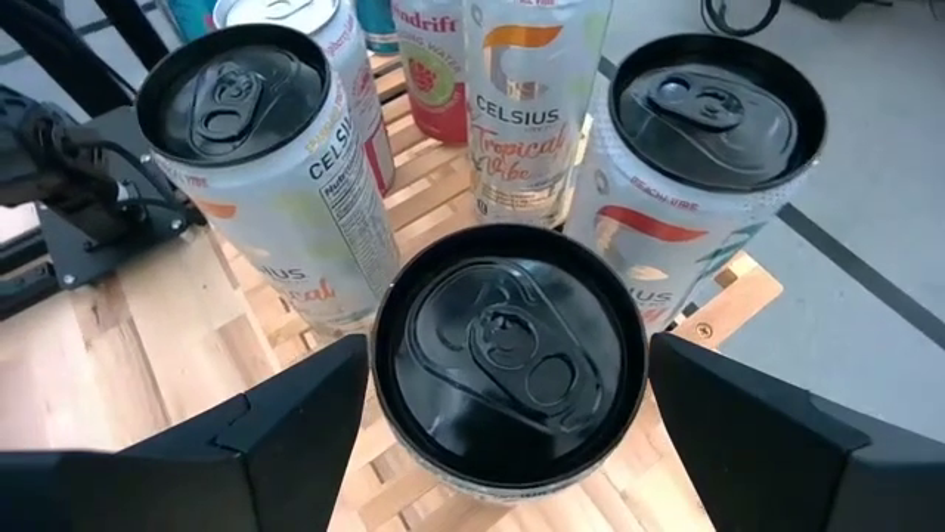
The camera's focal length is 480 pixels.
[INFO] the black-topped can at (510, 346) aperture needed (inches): 2.3
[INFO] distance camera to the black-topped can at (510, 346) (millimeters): 105
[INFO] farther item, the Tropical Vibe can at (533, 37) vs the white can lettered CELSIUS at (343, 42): white can lettered CELSIUS
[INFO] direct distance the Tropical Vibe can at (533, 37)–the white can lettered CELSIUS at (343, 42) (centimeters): 8.9
